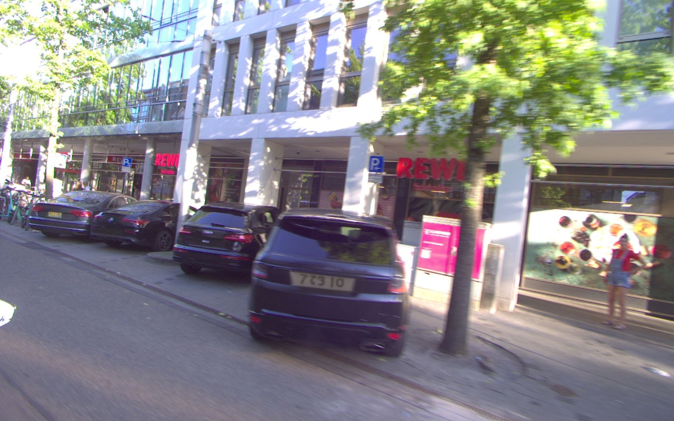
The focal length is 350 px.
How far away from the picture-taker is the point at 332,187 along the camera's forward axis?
605 inches

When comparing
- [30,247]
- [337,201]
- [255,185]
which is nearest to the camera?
[30,247]

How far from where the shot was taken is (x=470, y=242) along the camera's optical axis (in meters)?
4.75

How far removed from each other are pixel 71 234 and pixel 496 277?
36.7 ft

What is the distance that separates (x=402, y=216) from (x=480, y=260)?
5.83 m

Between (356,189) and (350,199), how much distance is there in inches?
13.1

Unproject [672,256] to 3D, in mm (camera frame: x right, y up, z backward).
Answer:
(8640, -918, -8950)

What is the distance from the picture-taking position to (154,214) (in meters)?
9.73

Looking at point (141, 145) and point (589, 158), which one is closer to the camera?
point (589, 158)

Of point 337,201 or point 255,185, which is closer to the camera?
point 255,185

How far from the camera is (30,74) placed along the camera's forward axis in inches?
442

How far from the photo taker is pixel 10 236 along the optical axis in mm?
10190

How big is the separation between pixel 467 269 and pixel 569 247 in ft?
24.0

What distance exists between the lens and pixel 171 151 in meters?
18.9

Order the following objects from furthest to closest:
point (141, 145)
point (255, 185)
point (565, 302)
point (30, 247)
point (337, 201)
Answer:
point (141, 145), point (337, 201), point (255, 185), point (565, 302), point (30, 247)

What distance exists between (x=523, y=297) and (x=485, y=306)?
3147mm

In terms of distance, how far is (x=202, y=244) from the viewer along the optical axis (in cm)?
694

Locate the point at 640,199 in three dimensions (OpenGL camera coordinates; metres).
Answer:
(8.14, 0.53, -9.35)

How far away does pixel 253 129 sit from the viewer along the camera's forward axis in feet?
39.4

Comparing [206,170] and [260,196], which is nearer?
[260,196]

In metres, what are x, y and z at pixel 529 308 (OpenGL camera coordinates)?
(4.43, -1.97, -8.03)

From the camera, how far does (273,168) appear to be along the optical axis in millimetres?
12226

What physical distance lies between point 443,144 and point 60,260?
8397 mm
